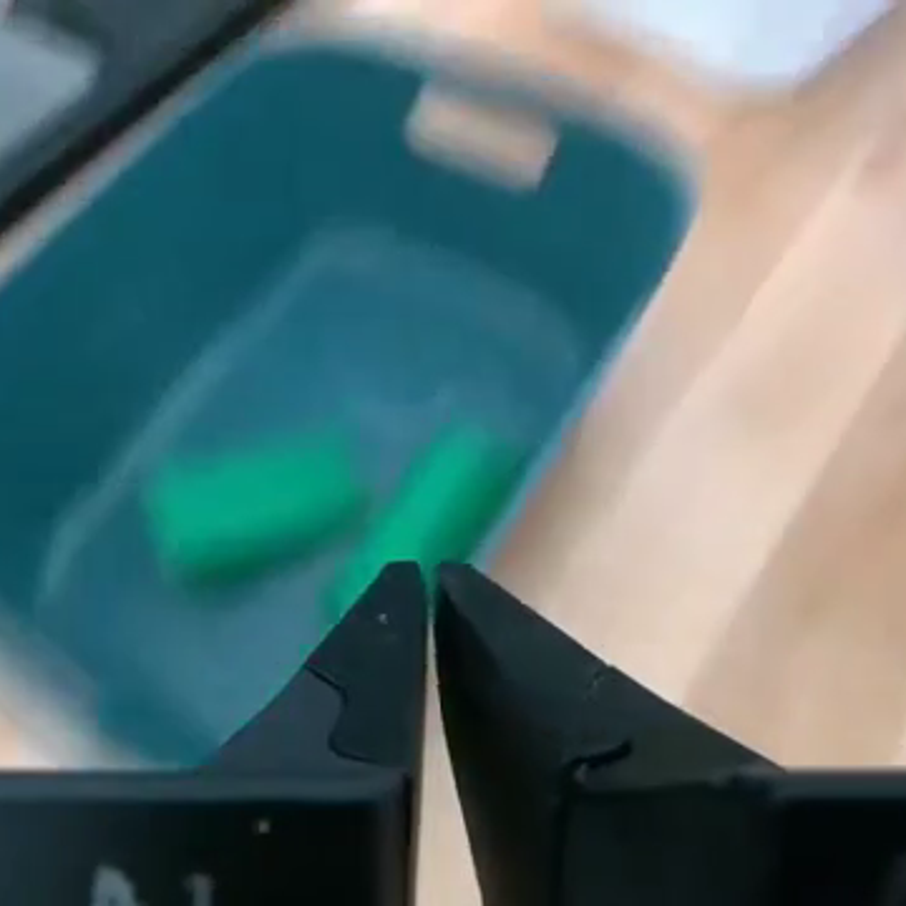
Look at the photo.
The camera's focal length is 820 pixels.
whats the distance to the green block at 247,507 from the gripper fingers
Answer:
0.132 meters
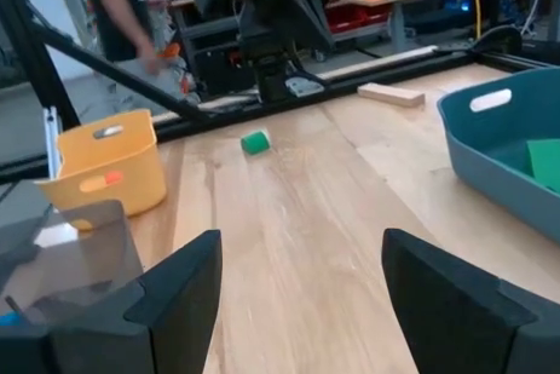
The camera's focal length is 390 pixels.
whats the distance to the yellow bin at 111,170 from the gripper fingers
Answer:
0.367 meters
